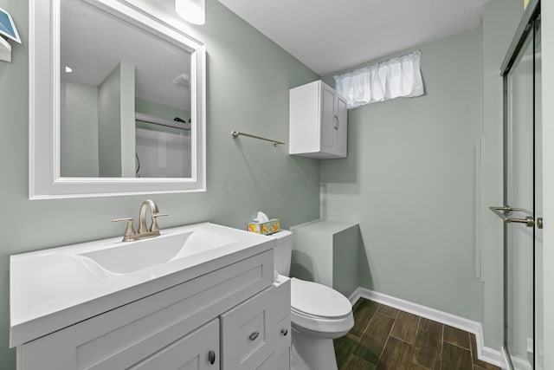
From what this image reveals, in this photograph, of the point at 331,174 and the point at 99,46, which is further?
the point at 331,174

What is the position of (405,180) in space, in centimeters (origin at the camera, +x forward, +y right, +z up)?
(202, 115, 4)

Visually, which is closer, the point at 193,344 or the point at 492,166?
the point at 193,344

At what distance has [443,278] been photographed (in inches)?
73.3

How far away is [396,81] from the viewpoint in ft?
6.66

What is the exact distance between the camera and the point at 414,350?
1554 millimetres

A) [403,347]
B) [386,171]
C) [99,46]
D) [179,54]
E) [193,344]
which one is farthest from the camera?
[386,171]

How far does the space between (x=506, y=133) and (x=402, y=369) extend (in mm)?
1585

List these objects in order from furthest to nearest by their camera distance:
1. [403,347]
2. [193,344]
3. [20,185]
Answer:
[403,347] → [20,185] → [193,344]

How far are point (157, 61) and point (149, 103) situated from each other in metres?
0.24

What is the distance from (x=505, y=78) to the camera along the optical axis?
140 centimetres

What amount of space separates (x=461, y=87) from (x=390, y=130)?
1.87 feet

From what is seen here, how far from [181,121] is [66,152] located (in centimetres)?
54

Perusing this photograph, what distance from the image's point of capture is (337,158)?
2355mm

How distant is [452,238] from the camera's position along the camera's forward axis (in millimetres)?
1829

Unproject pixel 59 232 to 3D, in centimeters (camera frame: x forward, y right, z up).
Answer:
(88, -84, -18)

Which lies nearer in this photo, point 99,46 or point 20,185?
point 20,185

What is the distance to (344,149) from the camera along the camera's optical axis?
225 cm

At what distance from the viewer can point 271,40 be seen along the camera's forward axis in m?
1.85

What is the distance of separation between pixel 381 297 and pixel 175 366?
2050mm

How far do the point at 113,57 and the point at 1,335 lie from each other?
3.78 feet

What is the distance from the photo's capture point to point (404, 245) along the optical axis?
203cm

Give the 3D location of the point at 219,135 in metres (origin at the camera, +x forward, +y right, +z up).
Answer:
(1.46, -0.37, 0.32)
